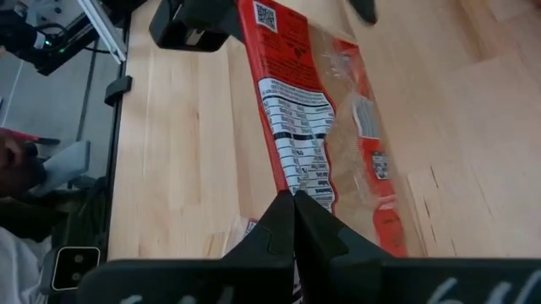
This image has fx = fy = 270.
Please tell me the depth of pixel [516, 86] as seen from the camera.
17.6 cm
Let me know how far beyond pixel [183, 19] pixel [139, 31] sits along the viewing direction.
28.3 cm
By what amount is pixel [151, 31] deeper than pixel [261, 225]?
11.6 cm
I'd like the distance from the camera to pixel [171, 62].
37.9 cm
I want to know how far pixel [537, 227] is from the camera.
15.3 cm
